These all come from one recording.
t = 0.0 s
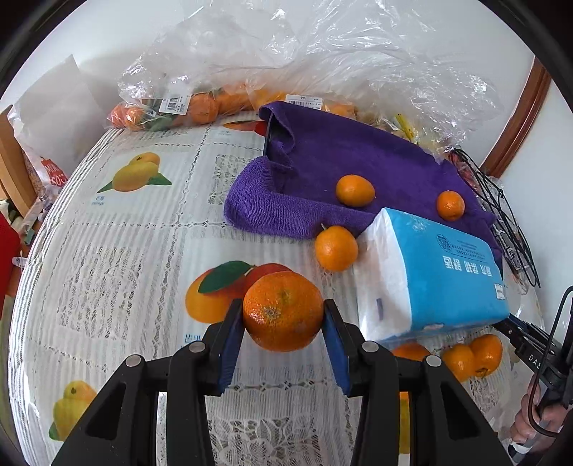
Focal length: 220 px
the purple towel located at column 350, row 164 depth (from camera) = 256 mm
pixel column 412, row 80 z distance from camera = 203 mm
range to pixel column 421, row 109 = 233 mm
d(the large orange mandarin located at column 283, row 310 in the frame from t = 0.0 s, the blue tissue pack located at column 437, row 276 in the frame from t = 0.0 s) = 97 mm
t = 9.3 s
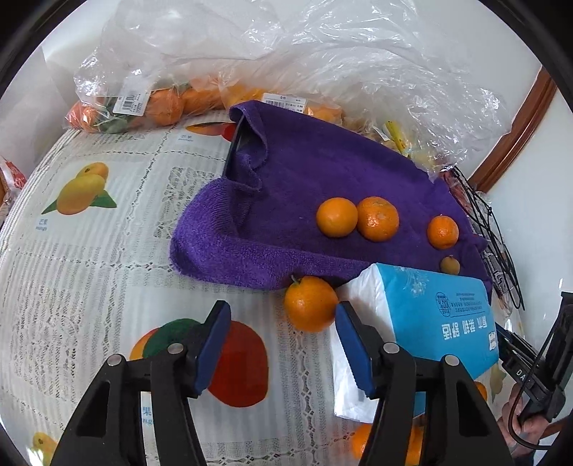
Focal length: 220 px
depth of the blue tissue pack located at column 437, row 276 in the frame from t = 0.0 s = 111 mm
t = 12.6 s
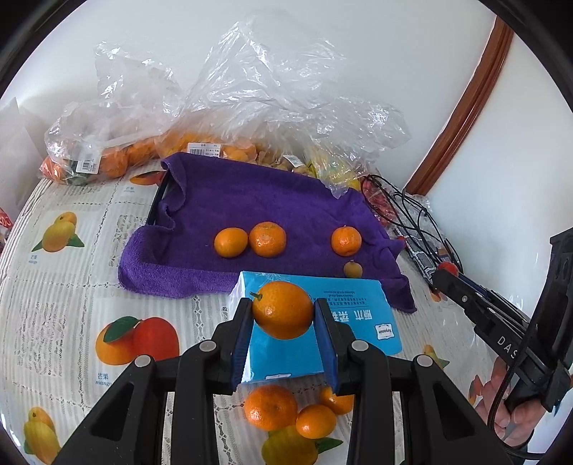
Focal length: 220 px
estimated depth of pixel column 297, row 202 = 361 mm
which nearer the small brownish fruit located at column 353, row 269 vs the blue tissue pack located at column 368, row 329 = The blue tissue pack
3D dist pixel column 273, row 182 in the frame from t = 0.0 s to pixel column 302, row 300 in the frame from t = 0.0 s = 103 mm
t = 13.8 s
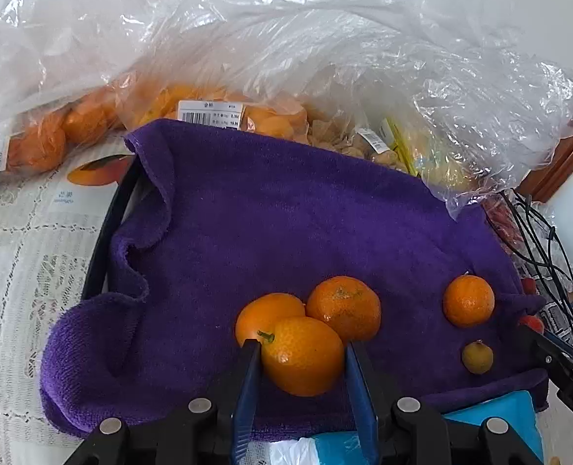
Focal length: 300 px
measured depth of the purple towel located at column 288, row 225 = 222 mm
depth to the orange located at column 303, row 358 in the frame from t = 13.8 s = 100 mm
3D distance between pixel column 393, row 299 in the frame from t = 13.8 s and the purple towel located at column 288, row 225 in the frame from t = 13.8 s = 94 mm
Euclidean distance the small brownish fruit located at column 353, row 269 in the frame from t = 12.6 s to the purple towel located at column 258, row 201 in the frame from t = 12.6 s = 169 mm
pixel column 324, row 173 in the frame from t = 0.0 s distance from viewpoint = 234 mm
